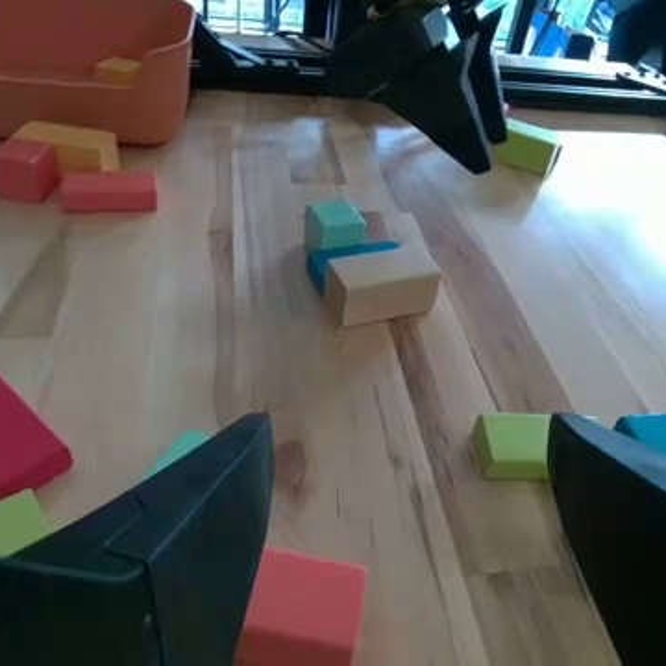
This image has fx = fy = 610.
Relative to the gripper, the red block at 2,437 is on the left.
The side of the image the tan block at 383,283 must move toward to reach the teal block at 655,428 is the right.
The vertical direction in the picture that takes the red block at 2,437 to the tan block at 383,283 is up.
